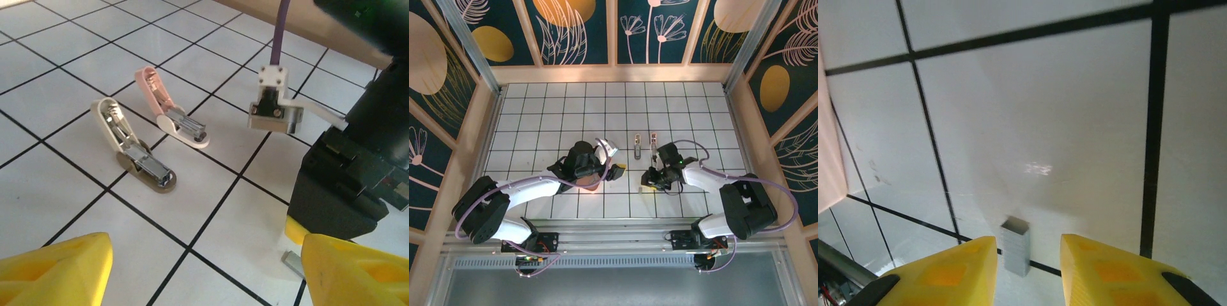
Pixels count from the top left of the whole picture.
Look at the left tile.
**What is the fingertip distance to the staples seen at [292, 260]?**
17.1 centimeters

